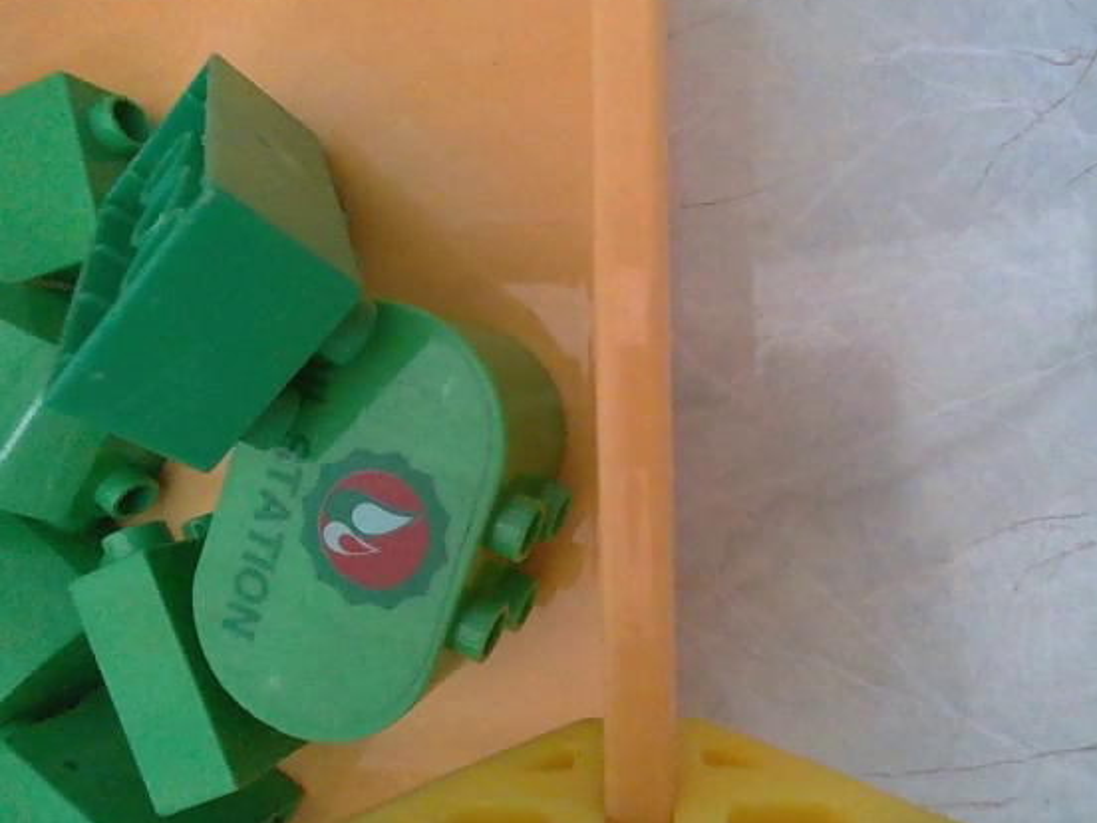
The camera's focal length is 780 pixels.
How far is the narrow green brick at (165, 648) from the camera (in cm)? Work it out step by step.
Actual size ~ 4.3 cm
Edge pixels: (110, 535), (233, 789)
Apparent size = sqrt((233 - 110)**2 + (789 - 535)**2) = 282 px
Depth = focal length * actual size / apparent size = 780 * 4.3 / 282 = 11.9 cm
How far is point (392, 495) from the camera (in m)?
0.106
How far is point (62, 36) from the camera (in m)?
0.144
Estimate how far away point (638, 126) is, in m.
0.068
